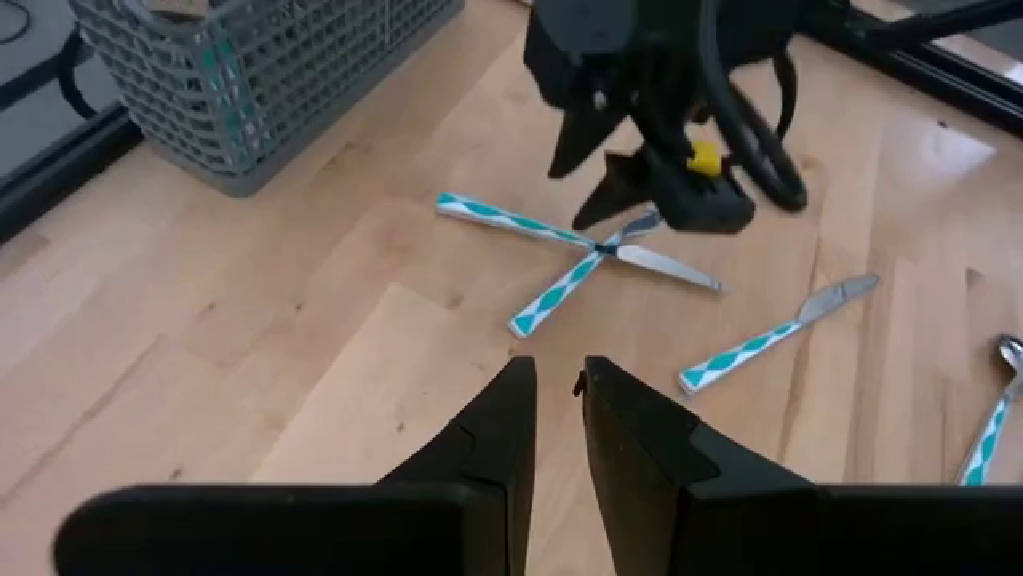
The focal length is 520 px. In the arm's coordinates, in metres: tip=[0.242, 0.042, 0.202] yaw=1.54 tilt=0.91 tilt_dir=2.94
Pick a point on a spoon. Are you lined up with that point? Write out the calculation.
Spoon: pixel (988, 447)
Going straight down, the gripper lands at: (455, 521)
Offset right in the image: about 0.381 m
Offset up in the image: about 0.058 m
Image right, in the arm's axes = (cos(yaw), sin(yaw)) = (cos(1.54), sin(1.54)) = (0.031, 1.000)
Image up, in the arm's axes = (-sin(yaw), cos(yaw)) = (-1.000, 0.031)
Move = offset right * image right + offset up * image up = 0.381 * (0.031, 1.000) + 0.058 * (-1.000, 0.031) = (-0.046, 0.383) m
New position = tip + move = (0.242, 0.042) + (-0.046, 0.383) = (0.196, 0.425) m
Distance to move = sqrt((-0.046)^2 + 0.383^2) = 0.386 m
Lined up (within 0.02 m)? 0.386 >= 0.02, so no
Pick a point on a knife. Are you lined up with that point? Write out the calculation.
Knife: pixel (697, 376)
Going straight down, the gripper lands at: (455, 521)
Offset right in the image: about 0.157 m
Offset up in the image: about 0.094 m
Image right, in the arm's axes = (cos(yaw), sin(yaw)) = (cos(1.54), sin(1.54)) = (0.031, 1.000)
Image up, in the arm's axes = (-sin(yaw), cos(yaw)) = (-1.000, 0.031)
Move = offset right * image right + offset up * image up = 0.157 * (0.031, 1.000) + 0.094 * (-1.000, 0.031) = (-0.089, 0.160) m
New position = tip + move = (0.242, 0.042) + (-0.089, 0.160) = (0.153, 0.202) m
Distance to move = sqrt((-0.089)^2 + 0.160^2) = 0.183 m
Lined up (within 0.02 m)? 0.183 >= 0.02, so no
